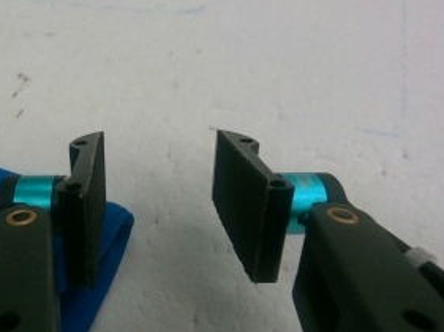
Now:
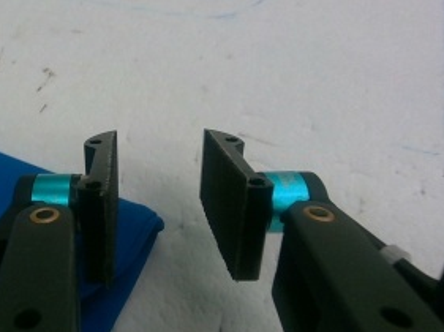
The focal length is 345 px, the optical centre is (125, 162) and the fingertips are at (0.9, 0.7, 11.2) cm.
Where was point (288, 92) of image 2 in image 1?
[256, 83]
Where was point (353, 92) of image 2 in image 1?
[317, 79]
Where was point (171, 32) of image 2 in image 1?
[141, 29]
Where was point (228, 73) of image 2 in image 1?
[197, 67]
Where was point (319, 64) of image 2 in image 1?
[285, 53]
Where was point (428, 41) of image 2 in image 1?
[388, 25]
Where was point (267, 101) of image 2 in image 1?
[236, 94]
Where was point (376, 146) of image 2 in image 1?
[340, 131]
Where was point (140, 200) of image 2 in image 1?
[115, 199]
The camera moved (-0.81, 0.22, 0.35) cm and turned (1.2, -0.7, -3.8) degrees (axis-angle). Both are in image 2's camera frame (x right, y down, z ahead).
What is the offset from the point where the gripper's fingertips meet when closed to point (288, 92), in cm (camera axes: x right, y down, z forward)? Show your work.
Same point in image 1: (256, 83)
Lens distortion: small
Corrected for the turn = (256, 83) rotated by (-1.2, 0.7, 3.8) degrees = (265, 99)
Parallax in x = 265 − 288 = -23 px
Pixels from centre = 265 − 125 = 140 px
Depth = (focal length × move right − pixels from centre × move ahead) / parallax = (345 × (-0.81) − 140 × 0.35) / (-23) = (-279.45 − 49) / (-23) = -328.45 / (-23) = 14.3 cm
Right of the camera = (x − centre x) × depth / focal length = (288 − 125) × 14.3 / 345 = 6.8 cm
Down from the camera = (y − centre y) × depth / focal length = (92 − 162) × 14.3 / 345 = -2.9 cm
Offset = (right, down, depth) − fingertips = (6.8, -2.9, 14.3) − (0.9, 0.7, 11.2) = (5.9, -3.6, 3.1) cm
If I closed now, would that point be between the fingertips? no
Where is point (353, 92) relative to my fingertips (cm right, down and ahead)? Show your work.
Same point in image 1: (317, 79)
Lens distortion: small
Corrected for the turn = (317, 79) rotated by (-1.2, 0.7, 3.8) degrees = (327, 99)
Parallax in x = 327 − 353 = -26 px
Pixels from centre = 327 − 125 = 202 px
Depth = (focal length × move right − pixels from centre × move ahead) / parallax = (345 × (-0.81) − 202 × 0.35) / (-26) = (-279.45 − 70.7) / (-26) = -350.15 / (-26) = 13.5 cm
Right of the camera = (x − centre x) × depth / focal length = (353 − 125) × 13.5 / 345 = 8.9 cm
Down from the camera = (y − centre y) × depth / focal length = (92 − 162) × 13.5 / 345 = -2.7 cm
Offset = (right, down, depth) − fingertips = (8.9, -2.7, 13.5) − (0.9, 0.7, 11.2) = (8.0, -3.4, 2.3) cm
If I closed now, would that point be between the fingertips? no
